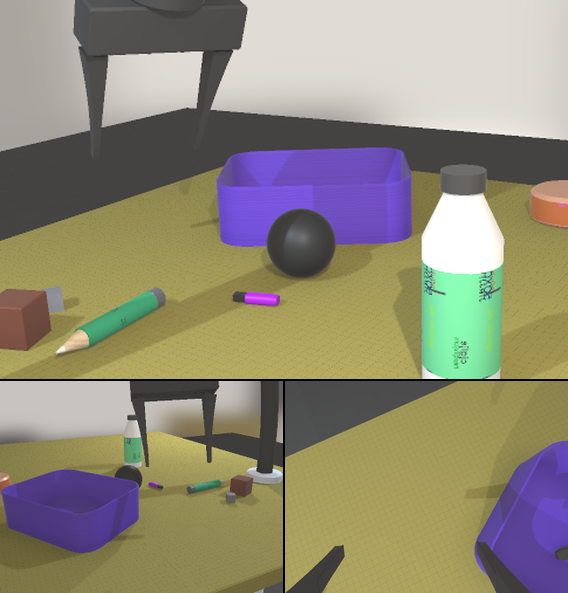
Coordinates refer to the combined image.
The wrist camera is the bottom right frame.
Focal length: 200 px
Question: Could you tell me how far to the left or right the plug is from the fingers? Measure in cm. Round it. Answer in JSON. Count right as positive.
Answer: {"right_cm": 18}

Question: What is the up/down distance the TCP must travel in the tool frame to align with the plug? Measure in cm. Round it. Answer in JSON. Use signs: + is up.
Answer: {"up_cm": -5}

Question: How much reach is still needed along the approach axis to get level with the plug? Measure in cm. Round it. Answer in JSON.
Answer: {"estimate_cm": 7}

